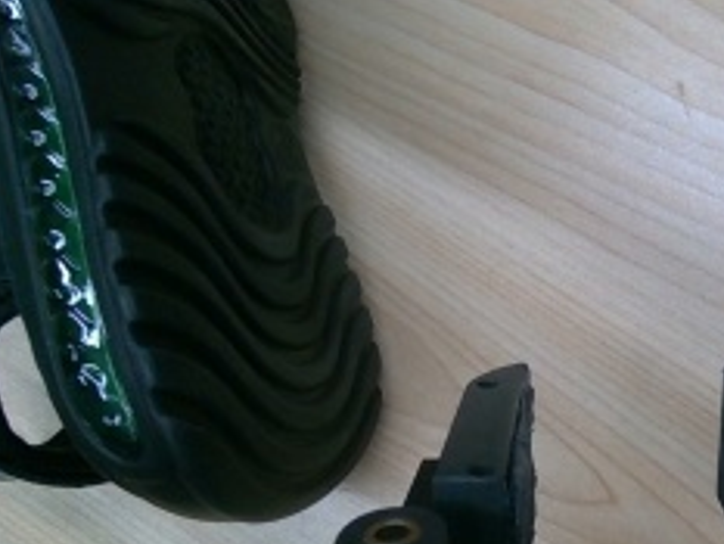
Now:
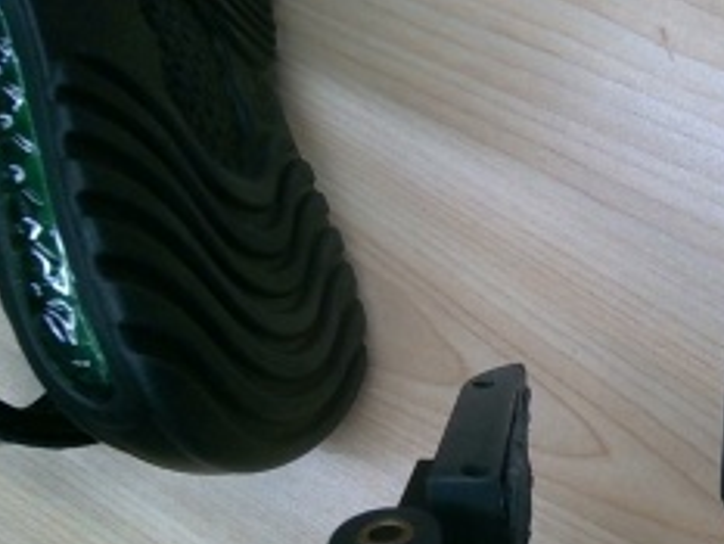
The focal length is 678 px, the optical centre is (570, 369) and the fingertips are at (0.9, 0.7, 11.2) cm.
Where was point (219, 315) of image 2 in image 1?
[244, 373]
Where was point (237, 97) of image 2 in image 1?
[263, 148]
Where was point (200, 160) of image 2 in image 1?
[228, 217]
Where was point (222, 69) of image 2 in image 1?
[249, 121]
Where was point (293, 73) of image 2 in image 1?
[315, 114]
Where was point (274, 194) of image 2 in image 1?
[297, 245]
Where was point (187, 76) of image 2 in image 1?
[218, 132]
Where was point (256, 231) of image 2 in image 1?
[280, 284]
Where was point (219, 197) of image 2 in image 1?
[245, 253]
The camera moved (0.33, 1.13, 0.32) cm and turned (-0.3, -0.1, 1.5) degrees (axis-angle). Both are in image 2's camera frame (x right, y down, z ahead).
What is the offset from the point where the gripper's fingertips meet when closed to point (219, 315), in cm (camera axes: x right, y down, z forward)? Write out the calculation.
Same point in image 1: (244, 373)
Lens distortion: small
Without the rotation = (244, 373) rotated by (0.3, 0.1, -1.5) degrees = (246, 378)
Shift in y = 378 - 315 = 63 px
Pixels from centre = 378 - 369 = 9 px
Depth = (focal length * move down - pixels from centre * move ahead) / shift = (678 * 1.13 - 9 * 0.32) / 63 = (766.14 - 2.88) / 63 = 763.26 / 63 = 12.1 cm
Right of the camera = (x - centre x) * depth / focal length = (219 - 570) * 12.1 / 678 = -6.3 cm
Down from the camera = (y - centre y) * depth / focal length = (315 - 369) * 12.1 / 678 = -1.0 cm
Offset = (right, down, depth) - fingertips = (-6.3, -1.0, 12.1) - (0.9, 0.7, 11.2) = (-7.2, -1.7, 0.9) cm
Between the fingers? no
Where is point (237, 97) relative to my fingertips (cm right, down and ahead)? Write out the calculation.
Same point in image 1: (263, 148)
Lens distortion: small
Without the rotation = (263, 148) rotated by (0.3, 0.1, -1.5) degrees = (258, 152)
Shift in y = 152 - 97 = 55 px
Pixels from centre = 152 - 369 = -217 px
Depth = (focal length * move down - pixels from centre * move ahead) / shift = (678 * 1.13 - (-217) * 0.32) / 55 = (766.14 - (-69.44)) / 55 = 835.58 / 55 = 15.2 cm
Right of the camera = (x - centre x) * depth / focal length = (237 - 570) * 15.2 / 678 = -7.5 cm
Down from the camera = (y - centre y) * depth / focal length = (97 - 369) * 15.2 / 678 = -6.1 cm
Offset = (right, down, depth) - fingertips = (-7.5, -6.1, 15.2) - (0.9, 0.7, 11.2) = (-8.4, -6.8, 4.0) cm
Between the fingers? no
